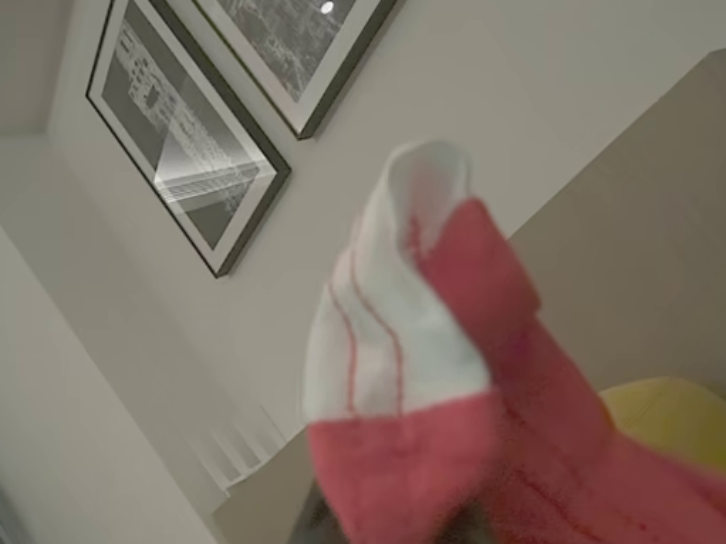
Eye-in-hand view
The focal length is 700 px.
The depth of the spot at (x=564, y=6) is 1.1 meters.
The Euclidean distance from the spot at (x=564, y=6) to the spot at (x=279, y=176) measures 0.7 meters.
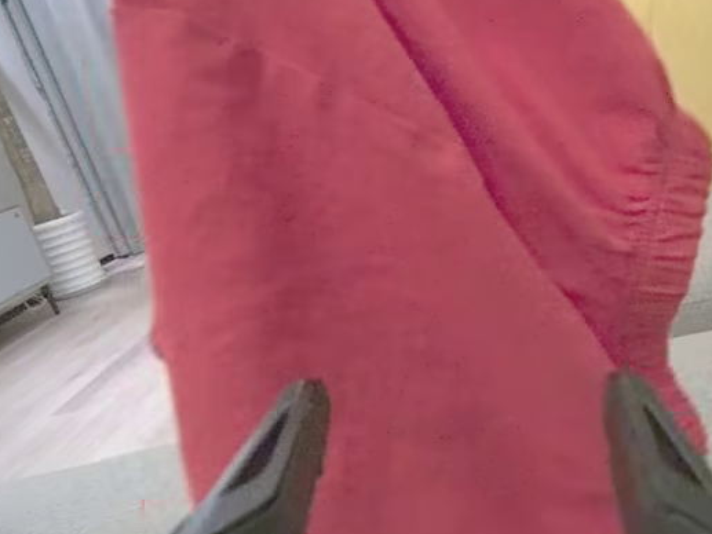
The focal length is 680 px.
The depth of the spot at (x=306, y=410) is 0.1 meters.
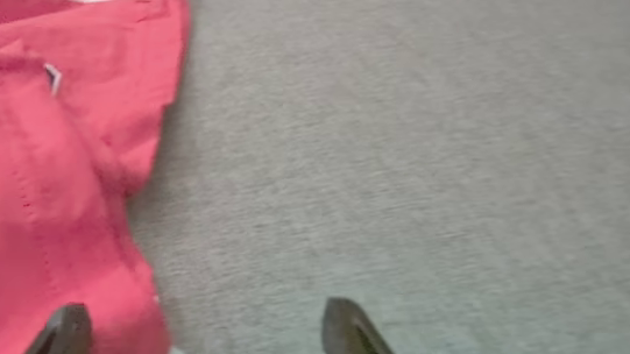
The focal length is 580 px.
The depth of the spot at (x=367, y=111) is 0.2 meters.
